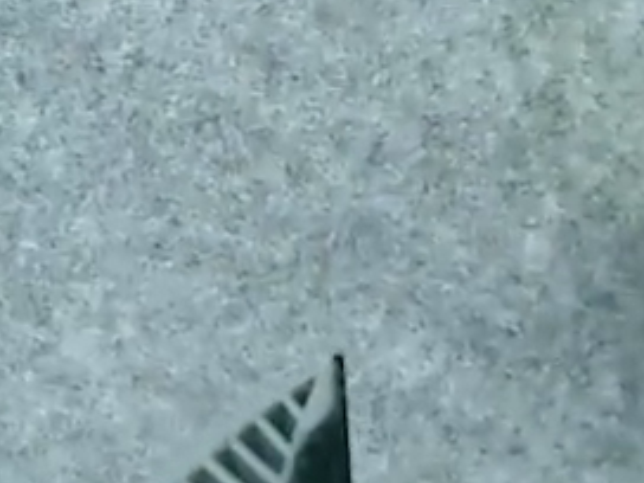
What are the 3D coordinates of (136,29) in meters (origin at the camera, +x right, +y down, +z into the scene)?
(-0.033, -0.038, 0.198)

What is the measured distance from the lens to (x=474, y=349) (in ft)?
0.592

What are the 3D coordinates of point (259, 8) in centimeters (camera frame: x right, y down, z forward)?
(-1.1, -4.1, 19.1)

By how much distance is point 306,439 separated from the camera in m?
0.116

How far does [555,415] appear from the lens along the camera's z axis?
176 mm

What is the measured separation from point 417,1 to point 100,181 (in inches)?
2.59

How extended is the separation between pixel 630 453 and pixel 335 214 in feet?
0.213

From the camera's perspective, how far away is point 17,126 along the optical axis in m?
0.205

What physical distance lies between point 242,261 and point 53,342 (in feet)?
0.128

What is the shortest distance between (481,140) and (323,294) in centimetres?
3.9

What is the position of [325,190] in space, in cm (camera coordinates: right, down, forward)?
(0.1, -0.9, 18.8)

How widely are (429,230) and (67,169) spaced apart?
6.8cm

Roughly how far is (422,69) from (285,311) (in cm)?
4.9

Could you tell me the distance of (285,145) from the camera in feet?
0.623

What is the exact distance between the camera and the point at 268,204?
191 millimetres

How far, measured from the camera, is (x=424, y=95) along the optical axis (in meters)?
0.183

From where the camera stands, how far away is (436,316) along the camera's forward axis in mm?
182

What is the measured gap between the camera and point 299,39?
189mm
